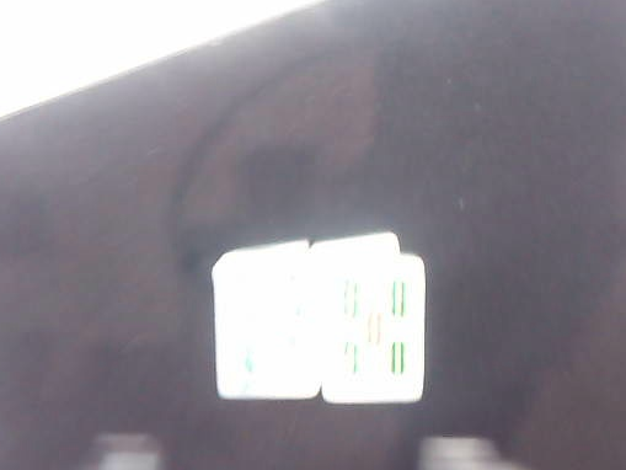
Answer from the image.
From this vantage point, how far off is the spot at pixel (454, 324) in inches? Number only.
8.9
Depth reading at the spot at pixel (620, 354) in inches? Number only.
8.8
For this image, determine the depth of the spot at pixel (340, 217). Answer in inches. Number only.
8.8
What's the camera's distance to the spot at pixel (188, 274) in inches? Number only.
9.0
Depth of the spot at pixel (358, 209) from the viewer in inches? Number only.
8.8
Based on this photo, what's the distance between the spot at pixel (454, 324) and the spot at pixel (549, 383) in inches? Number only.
1.9
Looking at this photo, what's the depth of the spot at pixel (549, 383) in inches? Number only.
8.9
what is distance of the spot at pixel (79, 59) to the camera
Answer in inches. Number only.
8.7
